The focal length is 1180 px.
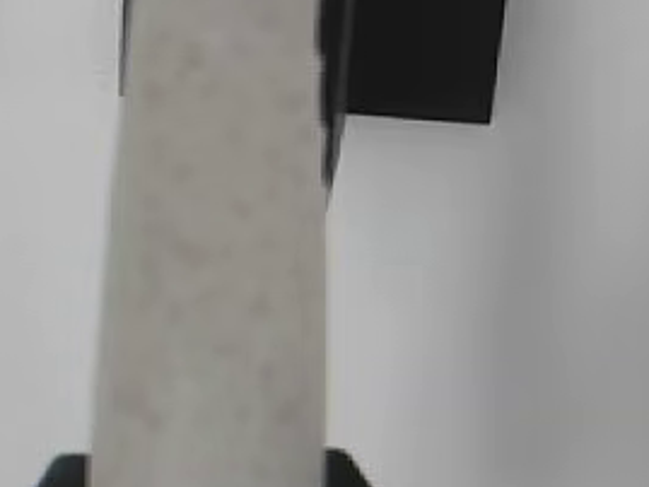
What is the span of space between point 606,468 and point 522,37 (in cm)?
9.9

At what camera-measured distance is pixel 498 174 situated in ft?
0.853

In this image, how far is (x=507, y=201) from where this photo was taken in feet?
0.857

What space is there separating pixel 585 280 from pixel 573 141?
3.1cm

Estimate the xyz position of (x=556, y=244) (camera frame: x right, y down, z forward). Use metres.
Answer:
(0.050, 0.000, 0.263)

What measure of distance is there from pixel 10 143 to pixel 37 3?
0.104 ft

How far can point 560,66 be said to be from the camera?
25.4 cm

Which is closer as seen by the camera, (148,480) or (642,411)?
(148,480)

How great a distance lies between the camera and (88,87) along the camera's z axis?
0.853 ft

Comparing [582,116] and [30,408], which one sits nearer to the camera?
[582,116]

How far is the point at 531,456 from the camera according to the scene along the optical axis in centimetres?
27.5

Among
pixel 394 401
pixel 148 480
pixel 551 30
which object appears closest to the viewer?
pixel 148 480

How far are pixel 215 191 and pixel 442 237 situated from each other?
193 mm

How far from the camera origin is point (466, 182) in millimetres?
261

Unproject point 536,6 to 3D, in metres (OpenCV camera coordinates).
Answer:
(0.043, -0.048, 0.251)

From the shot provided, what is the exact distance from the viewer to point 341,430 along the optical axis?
0.276 metres

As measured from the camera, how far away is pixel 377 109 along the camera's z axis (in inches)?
10.04

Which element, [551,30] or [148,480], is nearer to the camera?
[148,480]

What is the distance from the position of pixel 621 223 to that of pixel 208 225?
200 millimetres

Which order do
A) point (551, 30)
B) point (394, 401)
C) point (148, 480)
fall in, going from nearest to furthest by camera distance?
point (148, 480)
point (551, 30)
point (394, 401)

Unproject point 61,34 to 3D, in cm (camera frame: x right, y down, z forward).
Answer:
(-5.7, -4.6, 25.7)

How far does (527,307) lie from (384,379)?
36 millimetres

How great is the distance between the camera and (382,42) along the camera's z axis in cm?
25.0
